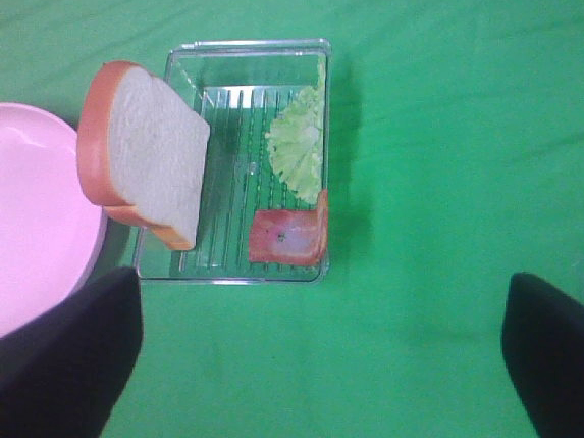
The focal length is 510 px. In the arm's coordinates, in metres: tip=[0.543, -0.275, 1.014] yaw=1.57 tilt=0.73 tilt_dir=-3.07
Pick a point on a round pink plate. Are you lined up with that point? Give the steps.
Round pink plate: pixel (36, 213)
Where the gripper would land if lowered straight down: (340, 348)
Offset right in the image ≈ -0.243 m
Offset up in the image ≈ 0.103 m
Image right, in the arm's axes = (cos(yaw), sin(yaw)) = (cos(1.57), sin(1.57)) = (0.001, 1.000)
Image up, in the arm's axes = (-sin(yaw), cos(yaw)) = (-1.000, 0.001)
Move = offset right · image right + offset up · image up = -0.243 · (0.001, 1.000) + 0.103 · (-1.000, 0.001) = (-0.103, -0.243) m
Target = tip + move = (0.543, -0.275) + (-0.103, -0.243) = (0.440, -0.518) m
Length of the move = √((-0.103)² + (-0.243)²) = 0.264 m
Lined up (within 0.02 m)? 0.264 ≥ 0.02, so no
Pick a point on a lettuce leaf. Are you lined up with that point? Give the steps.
Lettuce leaf: pixel (298, 137)
Where the gripper would land if lowered straight down: (340, 348)
Offset right in the image ≈ -0.034 m
Offset up in the image ≈ 0.167 m
Image right, in the arm's axes = (cos(yaw), sin(yaw)) = (cos(1.57), sin(1.57)) = (0.001, 1.000)
Image up, in the arm's axes = (-sin(yaw), cos(yaw)) = (-1.000, 0.001)
Move = offset right · image right + offset up · image up = -0.034 · (0.001, 1.000) + 0.167 · (-1.000, 0.001) = (-0.167, -0.034) m
Target = tip + move = (0.543, -0.275) + (-0.167, -0.034) = (0.376, -0.309) m
Length of the move = √((-0.167)² + (-0.034)²) = 0.170 m
Lined up (within 0.02 m)? 0.170 ≥ 0.02, so no
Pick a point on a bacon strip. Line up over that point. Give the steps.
Bacon strip: pixel (290, 234)
Where the gripper would land if lowered straight down: (340, 348)
Offset right in the image ≈ -0.037 m
Offset up in the image ≈ 0.082 m
Image right, in the arm's axes = (cos(yaw), sin(yaw)) = (cos(1.57), sin(1.57)) = (0.001, 1.000)
Image up, in the arm's axes = (-sin(yaw), cos(yaw)) = (-1.000, 0.001)
Move = offset right · image right + offset up · image up = -0.037 · (0.001, 1.000) + 0.082 · (-1.000, 0.001) = (-0.082, -0.037) m
Target = tip + move = (0.543, -0.275) + (-0.082, -0.037) = (0.461, -0.312) m
Length of the move = √((-0.082)² + (-0.037)²) = 0.090 m
Lined up already (within 0.02 m)? 0.090 ≥ 0.02, so no
